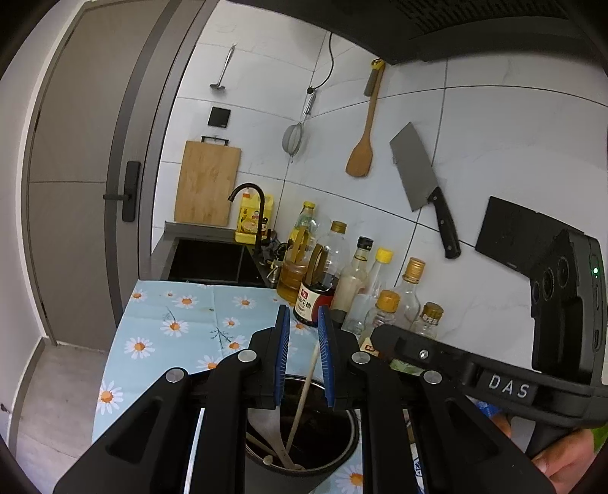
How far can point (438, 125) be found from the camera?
356mm

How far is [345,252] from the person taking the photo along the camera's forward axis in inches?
21.21

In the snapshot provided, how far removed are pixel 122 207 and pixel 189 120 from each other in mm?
502

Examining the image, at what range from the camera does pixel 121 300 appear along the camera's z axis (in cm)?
97.5

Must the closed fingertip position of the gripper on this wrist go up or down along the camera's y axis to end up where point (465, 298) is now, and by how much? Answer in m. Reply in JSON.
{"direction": "down", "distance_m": 0.036}

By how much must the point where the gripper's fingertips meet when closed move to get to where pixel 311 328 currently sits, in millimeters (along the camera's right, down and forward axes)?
(14, 147, 428)

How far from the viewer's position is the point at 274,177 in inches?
42.19

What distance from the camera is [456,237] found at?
0.326 meters

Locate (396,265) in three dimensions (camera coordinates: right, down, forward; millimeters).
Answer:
(184, 22, 452)

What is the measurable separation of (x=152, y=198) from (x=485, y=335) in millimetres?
1208

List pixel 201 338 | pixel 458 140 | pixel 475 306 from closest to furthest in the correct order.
pixel 475 306, pixel 458 140, pixel 201 338

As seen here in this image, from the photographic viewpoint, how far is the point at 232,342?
17.24 inches

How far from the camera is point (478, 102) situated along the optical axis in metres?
0.266

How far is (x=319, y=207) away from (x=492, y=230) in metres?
0.558

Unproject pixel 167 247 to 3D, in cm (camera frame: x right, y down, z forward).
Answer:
(-53.4, -2.8, 79.9)

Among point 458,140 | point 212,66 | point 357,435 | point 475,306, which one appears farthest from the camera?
point 212,66

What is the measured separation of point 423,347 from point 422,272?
0.932 ft

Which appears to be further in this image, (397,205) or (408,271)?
(397,205)

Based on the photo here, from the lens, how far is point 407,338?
0.126m

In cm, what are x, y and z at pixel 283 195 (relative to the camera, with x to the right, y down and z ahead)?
(-10.5, -27.8, 108.6)

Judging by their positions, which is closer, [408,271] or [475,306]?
[475,306]

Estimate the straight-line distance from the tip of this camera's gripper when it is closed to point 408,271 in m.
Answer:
0.294

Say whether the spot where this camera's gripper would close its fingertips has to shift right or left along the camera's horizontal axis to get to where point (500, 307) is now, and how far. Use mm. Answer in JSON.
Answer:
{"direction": "right", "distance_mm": 286}

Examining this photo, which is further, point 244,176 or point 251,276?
point 244,176

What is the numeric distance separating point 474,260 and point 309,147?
0.771 meters

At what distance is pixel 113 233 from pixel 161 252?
42.7 centimetres

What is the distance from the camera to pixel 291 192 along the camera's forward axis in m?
1.000
